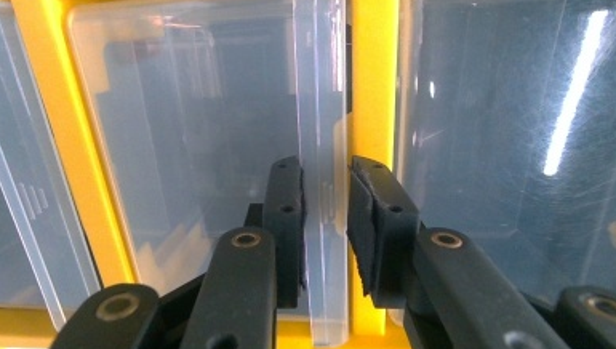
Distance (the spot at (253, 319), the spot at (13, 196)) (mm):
108
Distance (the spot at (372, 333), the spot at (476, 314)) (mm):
86
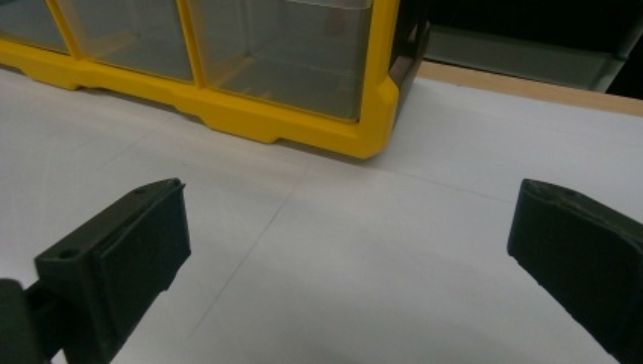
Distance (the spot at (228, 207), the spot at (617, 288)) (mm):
164
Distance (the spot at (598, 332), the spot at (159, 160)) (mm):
223
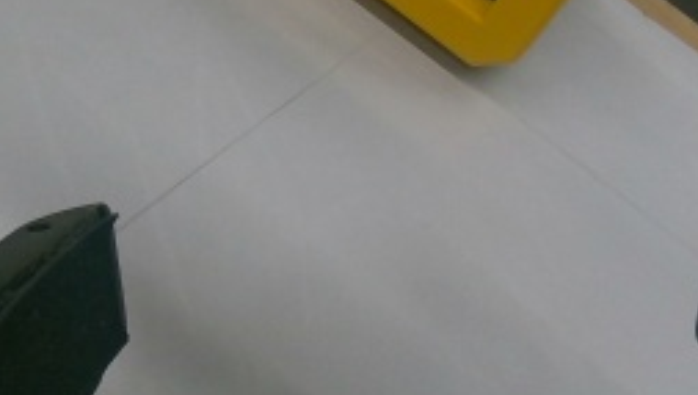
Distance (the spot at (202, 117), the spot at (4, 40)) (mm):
51
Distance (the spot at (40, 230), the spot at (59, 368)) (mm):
17
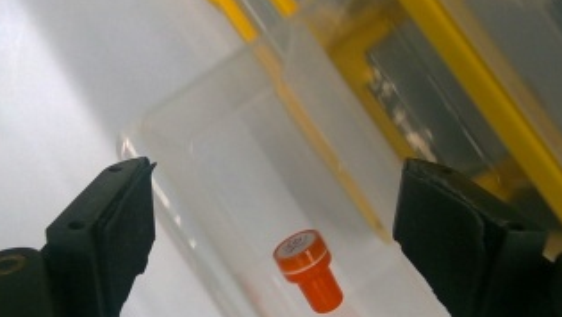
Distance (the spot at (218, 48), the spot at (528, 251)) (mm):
302
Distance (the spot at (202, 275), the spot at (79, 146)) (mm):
151
